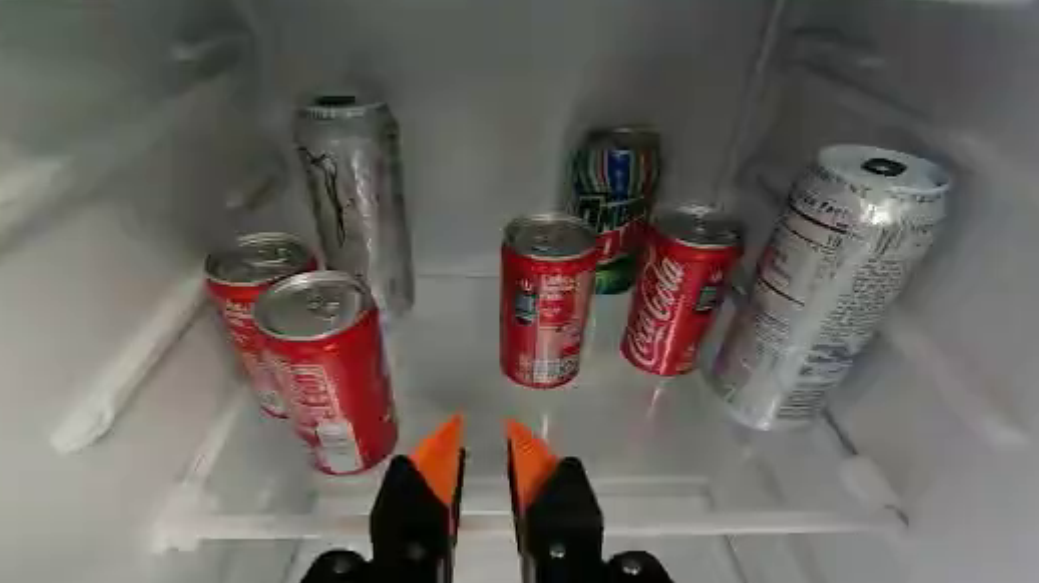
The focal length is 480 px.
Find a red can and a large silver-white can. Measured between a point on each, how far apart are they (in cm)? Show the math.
Red can: pixel (550, 309), depth: about 27.9 cm
Large silver-white can: pixel (829, 287), depth: about 22.9 cm
Gap across the image: about 12.8 cm
Depth gap = 27.9 - 22.9 = 5.0 cm
Total distance = sqrt(gap across the image^2 + depth gap^2) = sqrt(12.8^2 + 5.0^2) = 13.7 cm
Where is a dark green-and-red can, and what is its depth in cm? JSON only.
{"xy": [616, 193], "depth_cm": 34.3}
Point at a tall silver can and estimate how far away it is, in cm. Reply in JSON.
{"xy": [354, 209], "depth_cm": 31.4}
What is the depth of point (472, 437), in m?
0.311
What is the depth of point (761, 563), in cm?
38.3
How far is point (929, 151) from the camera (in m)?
0.230
